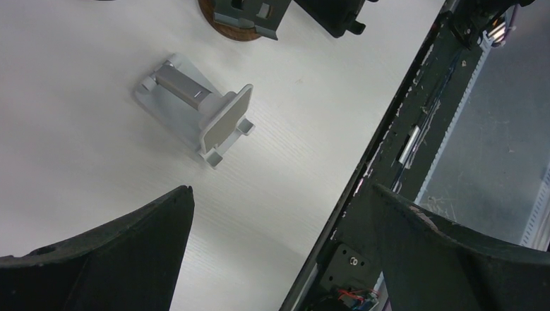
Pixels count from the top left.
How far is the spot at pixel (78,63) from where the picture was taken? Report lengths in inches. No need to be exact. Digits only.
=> 11
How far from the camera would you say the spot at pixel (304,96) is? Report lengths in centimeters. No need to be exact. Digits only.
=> 39
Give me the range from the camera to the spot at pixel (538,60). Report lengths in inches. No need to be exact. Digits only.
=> 25
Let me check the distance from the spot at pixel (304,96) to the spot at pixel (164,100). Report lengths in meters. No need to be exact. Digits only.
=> 0.17
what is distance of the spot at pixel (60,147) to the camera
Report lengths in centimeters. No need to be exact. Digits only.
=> 28
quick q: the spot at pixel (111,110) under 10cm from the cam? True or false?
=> False
